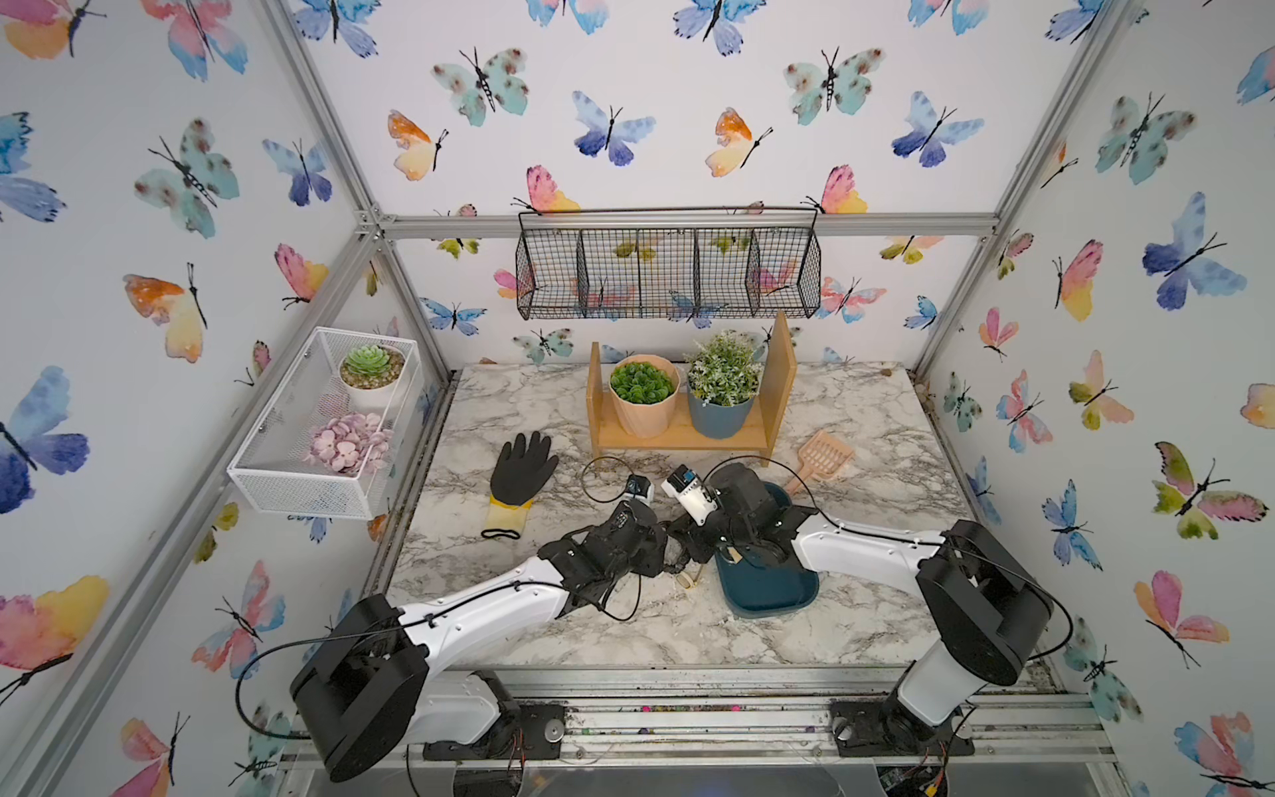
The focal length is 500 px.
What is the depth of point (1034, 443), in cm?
89.0
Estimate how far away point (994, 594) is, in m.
0.491
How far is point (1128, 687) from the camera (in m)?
0.720
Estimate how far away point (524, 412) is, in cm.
115.4
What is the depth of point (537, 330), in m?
1.192
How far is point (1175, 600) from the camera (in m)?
0.642
